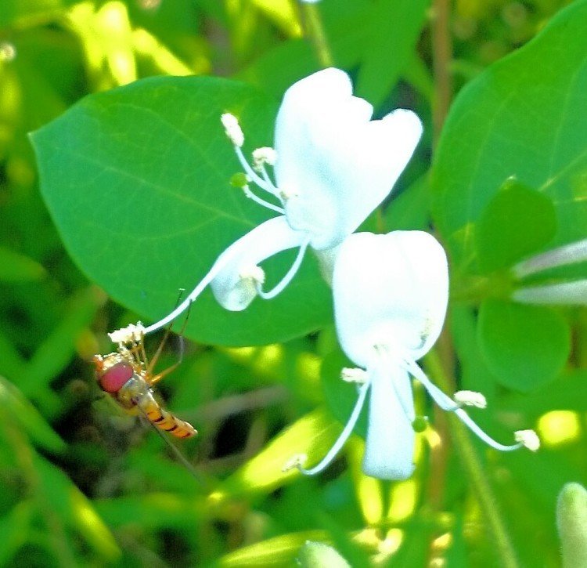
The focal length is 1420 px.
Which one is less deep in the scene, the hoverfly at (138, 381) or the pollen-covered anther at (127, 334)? the pollen-covered anther
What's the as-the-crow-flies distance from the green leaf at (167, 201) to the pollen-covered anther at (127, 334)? 1.4 cm
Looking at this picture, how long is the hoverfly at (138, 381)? 1.2 cm
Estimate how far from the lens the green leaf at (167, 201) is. 12.4 cm
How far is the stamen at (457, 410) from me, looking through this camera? 11.0 cm
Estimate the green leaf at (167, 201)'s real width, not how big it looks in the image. 2.7 cm
